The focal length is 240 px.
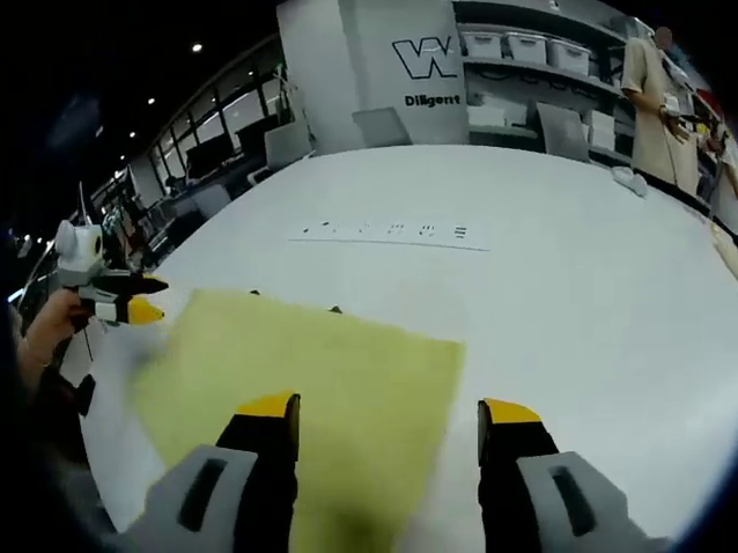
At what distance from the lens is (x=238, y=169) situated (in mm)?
1763

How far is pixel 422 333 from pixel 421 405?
6.3 cm

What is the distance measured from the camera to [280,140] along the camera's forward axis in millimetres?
1853

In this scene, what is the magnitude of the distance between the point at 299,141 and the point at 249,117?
2049 mm

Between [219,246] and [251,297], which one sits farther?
[219,246]

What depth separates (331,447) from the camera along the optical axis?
0.130 metres

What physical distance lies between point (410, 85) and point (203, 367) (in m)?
2.579

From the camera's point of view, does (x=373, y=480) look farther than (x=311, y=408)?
No

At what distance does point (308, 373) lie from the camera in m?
0.179

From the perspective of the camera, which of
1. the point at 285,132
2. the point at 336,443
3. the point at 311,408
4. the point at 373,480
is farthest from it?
the point at 285,132

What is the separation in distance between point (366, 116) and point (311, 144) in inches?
26.96

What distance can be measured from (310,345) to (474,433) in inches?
5.80

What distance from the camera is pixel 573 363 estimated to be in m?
0.131

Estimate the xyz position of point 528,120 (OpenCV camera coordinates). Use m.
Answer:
(1.308, -1.348, 1.418)

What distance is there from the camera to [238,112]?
9.384 ft

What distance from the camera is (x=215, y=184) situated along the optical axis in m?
1.686

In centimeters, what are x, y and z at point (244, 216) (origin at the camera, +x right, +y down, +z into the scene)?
(-30.8, -14.9, 53.5)

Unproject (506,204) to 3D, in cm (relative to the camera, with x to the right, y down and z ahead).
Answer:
(21.6, -11.8, 33.3)

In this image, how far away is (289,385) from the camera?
0.563 ft

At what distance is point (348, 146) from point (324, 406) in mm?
2407

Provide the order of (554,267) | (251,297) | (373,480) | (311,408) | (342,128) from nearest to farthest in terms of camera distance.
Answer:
(373,480), (311,408), (554,267), (251,297), (342,128)

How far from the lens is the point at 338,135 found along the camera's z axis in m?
2.086

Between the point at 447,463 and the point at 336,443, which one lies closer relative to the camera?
the point at 447,463
